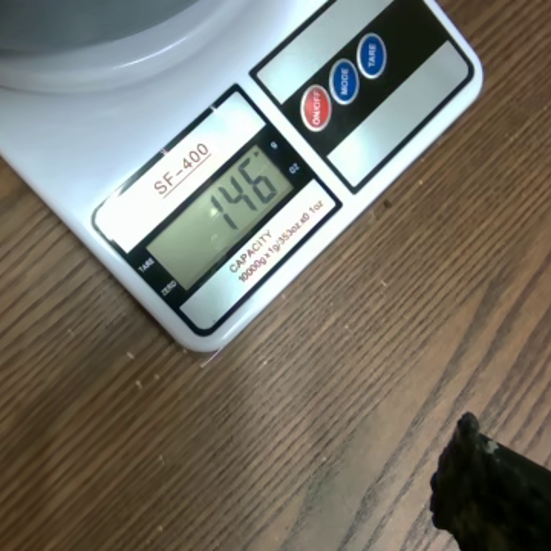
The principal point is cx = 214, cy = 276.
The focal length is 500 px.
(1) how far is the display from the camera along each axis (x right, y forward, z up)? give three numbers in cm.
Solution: (1.1, 16.8, 2.9)
